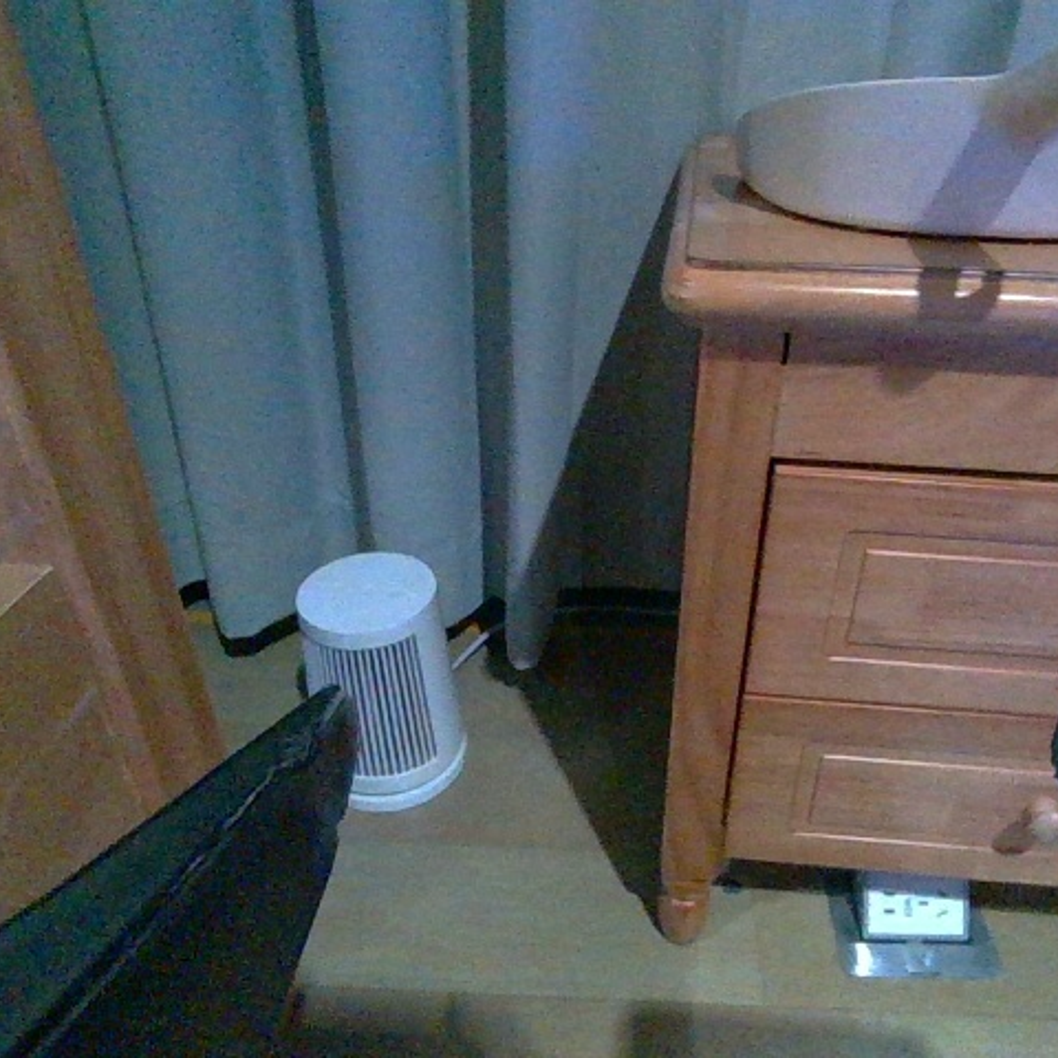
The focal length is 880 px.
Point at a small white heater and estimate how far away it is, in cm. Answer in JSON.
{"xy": [380, 679], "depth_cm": 69.4}
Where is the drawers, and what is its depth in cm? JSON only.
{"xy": [1023, 662], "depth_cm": 44.9}
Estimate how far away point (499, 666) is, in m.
0.884
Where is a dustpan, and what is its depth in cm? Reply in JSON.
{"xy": [957, 155], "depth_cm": 38.1}
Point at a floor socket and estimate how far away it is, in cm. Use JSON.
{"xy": [913, 915], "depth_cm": 62.6}
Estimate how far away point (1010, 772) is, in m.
0.497
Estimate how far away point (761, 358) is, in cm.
37.2
